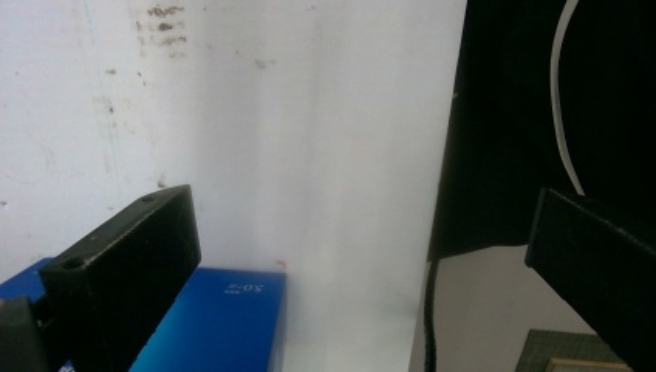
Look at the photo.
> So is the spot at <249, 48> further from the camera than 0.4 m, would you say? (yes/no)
no
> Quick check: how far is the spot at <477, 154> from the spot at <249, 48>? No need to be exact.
approximately 0.28 m
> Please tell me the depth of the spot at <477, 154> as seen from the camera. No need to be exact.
approximately 0.39 m
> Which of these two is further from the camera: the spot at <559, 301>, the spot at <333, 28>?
the spot at <559, 301>
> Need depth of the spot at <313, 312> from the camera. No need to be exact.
approximately 0.36 m
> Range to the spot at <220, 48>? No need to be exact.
approximately 0.27 m
